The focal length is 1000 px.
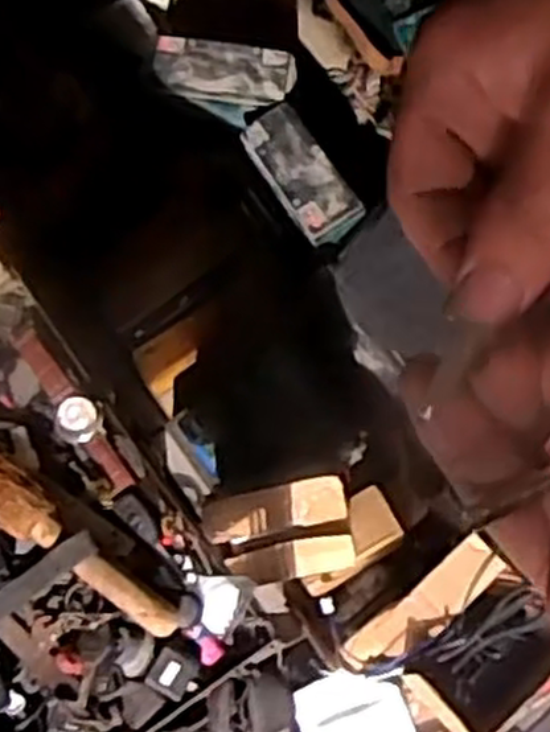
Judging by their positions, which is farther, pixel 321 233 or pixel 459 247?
pixel 321 233

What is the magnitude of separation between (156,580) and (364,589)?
31.0 cm

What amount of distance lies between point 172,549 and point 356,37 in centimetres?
85.2

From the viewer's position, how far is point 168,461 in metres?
1.162

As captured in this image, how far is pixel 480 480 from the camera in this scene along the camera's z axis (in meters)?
0.254

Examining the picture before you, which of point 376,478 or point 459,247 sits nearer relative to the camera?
point 459,247

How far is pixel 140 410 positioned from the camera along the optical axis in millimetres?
1165

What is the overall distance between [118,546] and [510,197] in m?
0.603

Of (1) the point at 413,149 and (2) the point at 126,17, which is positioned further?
(2) the point at 126,17

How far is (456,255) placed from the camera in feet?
0.856

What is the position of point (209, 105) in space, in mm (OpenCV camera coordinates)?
(-82, -334, 1300)

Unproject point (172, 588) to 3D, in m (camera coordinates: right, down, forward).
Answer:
(-0.078, 0.171, 0.769)

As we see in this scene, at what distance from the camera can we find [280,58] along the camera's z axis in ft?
4.178

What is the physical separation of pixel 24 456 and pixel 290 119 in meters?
0.642

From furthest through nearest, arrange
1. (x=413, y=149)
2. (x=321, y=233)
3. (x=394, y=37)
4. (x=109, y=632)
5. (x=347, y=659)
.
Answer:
1. (x=394, y=37)
2. (x=321, y=233)
3. (x=347, y=659)
4. (x=109, y=632)
5. (x=413, y=149)

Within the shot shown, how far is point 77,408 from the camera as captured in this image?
80.5cm

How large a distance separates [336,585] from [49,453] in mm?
348

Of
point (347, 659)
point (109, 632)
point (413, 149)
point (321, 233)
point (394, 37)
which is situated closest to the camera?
point (413, 149)

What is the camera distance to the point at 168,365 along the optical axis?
1.170 m

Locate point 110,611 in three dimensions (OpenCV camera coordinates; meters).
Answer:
(-0.122, 0.183, 0.748)

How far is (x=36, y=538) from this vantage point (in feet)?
2.458

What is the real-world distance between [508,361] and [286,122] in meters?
1.052

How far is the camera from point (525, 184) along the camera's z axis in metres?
0.231
